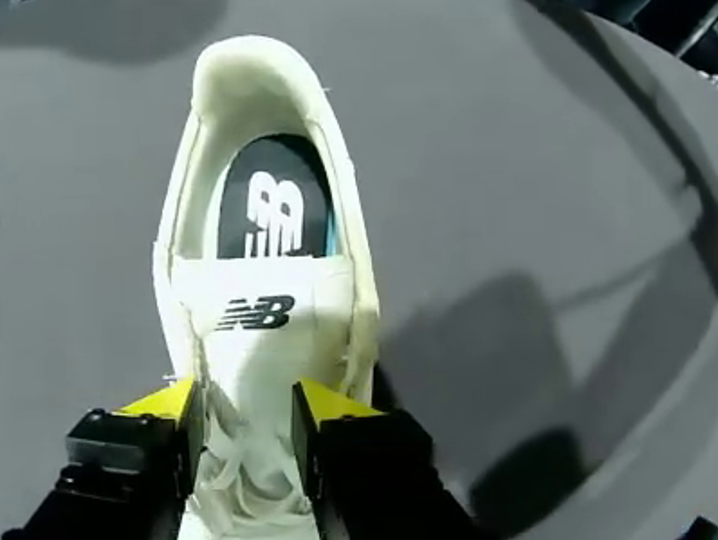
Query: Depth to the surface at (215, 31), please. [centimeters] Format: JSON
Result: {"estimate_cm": 24.2}
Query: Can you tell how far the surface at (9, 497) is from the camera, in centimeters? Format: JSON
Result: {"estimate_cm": 15.9}
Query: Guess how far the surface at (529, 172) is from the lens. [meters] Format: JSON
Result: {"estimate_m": 0.259}
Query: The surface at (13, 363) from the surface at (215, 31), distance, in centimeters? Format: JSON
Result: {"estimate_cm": 29.9}
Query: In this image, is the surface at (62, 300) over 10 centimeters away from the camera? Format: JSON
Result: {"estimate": true}
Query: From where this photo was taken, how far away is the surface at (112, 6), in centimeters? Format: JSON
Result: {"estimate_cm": 23.4}
